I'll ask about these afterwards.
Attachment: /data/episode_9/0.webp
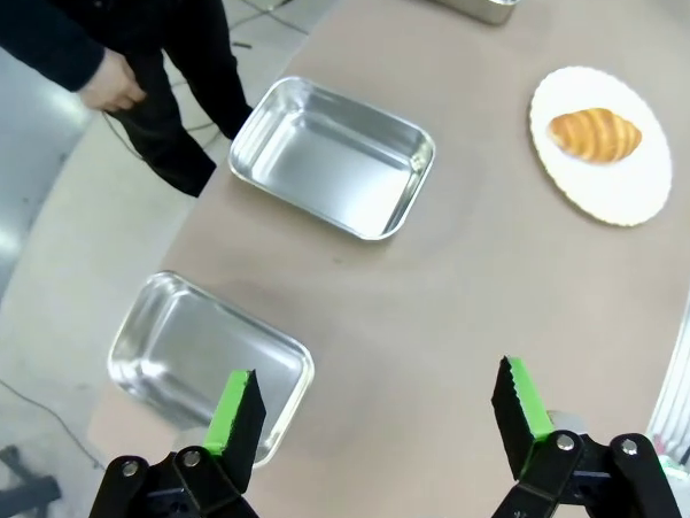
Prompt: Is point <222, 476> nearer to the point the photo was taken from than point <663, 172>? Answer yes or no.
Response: yes

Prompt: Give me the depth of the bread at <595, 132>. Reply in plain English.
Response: Along the camera's viewing axis, the bread at <595, 132> is 41.5cm out.

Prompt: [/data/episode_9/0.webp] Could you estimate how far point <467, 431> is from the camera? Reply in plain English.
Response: Point <467, 431> appears at a camera distance of 38.8cm.

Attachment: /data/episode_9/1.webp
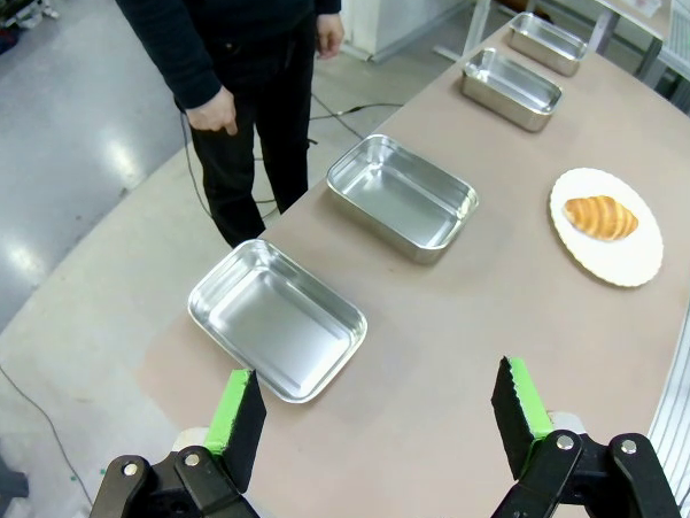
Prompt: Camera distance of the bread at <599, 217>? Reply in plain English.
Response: From where the picture was taken, the bread at <599, 217> is about 55.2cm away.

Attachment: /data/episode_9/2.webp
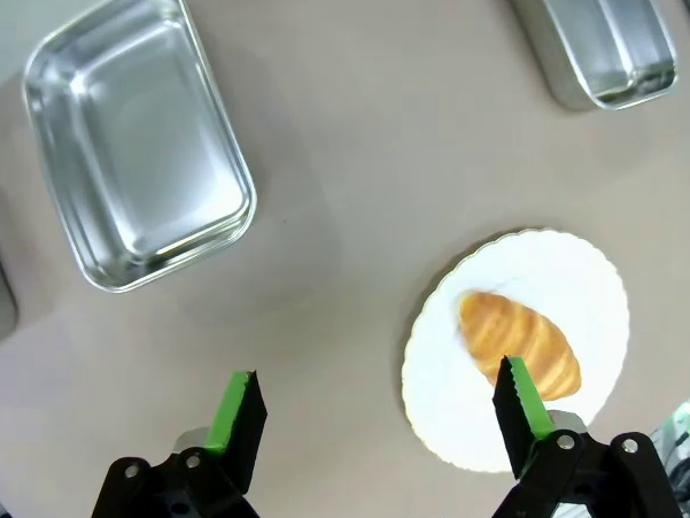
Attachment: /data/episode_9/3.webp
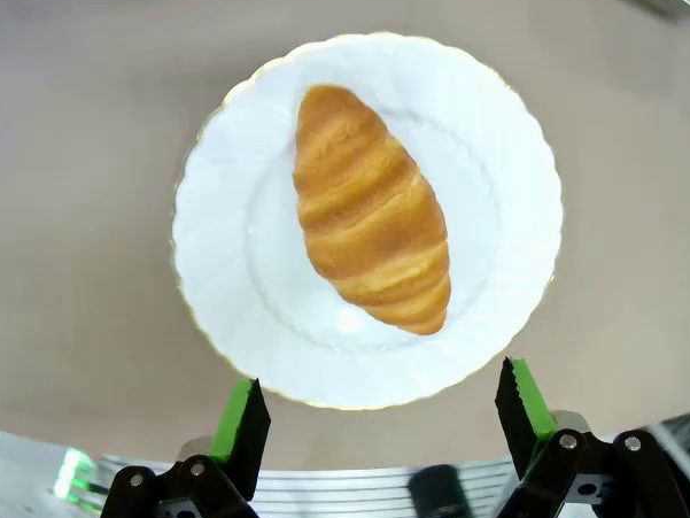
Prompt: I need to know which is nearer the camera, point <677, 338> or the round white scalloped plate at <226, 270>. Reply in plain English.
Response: For point <677, 338> versus the round white scalloped plate at <226, 270>, closer to the camera is the round white scalloped plate at <226, 270>.

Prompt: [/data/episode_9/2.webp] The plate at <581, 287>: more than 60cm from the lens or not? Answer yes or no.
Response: no

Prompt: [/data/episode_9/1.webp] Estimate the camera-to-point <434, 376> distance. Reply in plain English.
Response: The distance from the camera to point <434, 376> is 47.0cm.

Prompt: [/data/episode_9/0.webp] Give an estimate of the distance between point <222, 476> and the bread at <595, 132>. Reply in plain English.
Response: The Euclidean distance from point <222, 476> to the bread at <595, 132> measures 50.4cm.

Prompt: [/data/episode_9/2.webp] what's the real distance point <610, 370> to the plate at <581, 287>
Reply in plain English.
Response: Taking depth into account, point <610, 370> and the plate at <581, 287> are 9.9cm apart.

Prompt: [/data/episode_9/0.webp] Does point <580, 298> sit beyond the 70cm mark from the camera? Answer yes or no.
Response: no

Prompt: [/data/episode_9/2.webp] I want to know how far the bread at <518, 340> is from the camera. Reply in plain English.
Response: Relative to the camera, the bread at <518, 340> sits at a depth of 29.0cm.

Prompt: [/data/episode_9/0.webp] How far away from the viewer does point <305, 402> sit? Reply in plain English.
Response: The depth of point <305, 402> is 39.8cm.

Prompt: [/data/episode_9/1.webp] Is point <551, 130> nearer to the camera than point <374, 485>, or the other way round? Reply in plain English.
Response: Comparing point <374, 485> and point <551, 130>, the smaller distance from the camera belongs to point <374, 485>.

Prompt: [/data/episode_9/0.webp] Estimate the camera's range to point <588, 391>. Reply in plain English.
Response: The depth of point <588, 391> is 39.3cm.

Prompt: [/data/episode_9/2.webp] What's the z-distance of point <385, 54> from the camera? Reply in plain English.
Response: The depth of point <385, 54> is 28.2cm.

